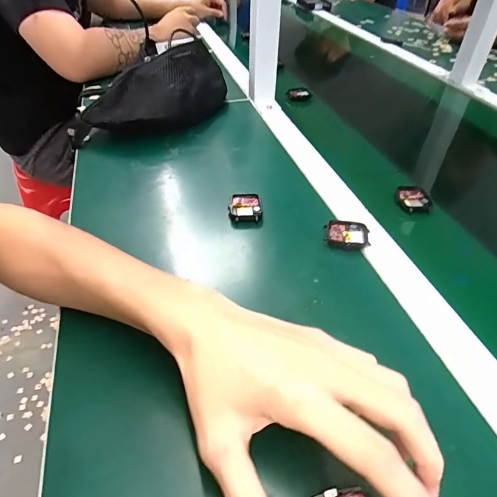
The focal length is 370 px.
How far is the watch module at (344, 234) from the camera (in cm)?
39.9
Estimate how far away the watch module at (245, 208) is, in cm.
43.8
